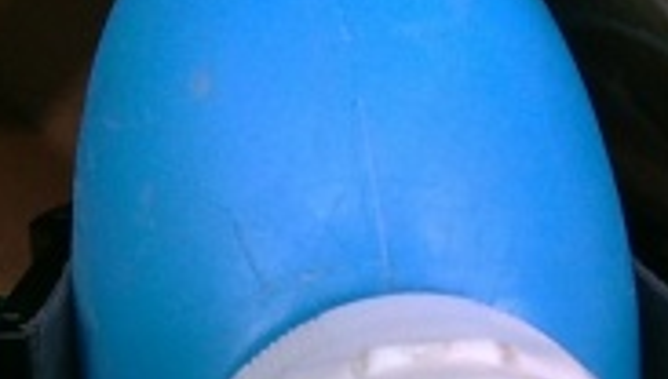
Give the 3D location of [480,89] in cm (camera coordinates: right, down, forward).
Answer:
(1.4, -1.0, 8.0)

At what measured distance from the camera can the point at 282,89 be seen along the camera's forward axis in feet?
0.249

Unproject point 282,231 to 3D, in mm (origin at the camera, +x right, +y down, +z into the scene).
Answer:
(-5, 4, 72)

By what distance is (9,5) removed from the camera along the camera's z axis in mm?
219

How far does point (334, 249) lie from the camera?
7.1cm

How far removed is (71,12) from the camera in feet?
0.725

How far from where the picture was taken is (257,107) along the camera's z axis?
7.5 cm

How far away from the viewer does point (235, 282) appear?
2.80 inches

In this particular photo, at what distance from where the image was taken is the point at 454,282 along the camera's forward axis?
72 millimetres

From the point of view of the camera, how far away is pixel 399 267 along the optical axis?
7.1 centimetres

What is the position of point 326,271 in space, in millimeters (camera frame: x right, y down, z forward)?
(-1, 7, 70)

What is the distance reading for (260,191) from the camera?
73 millimetres
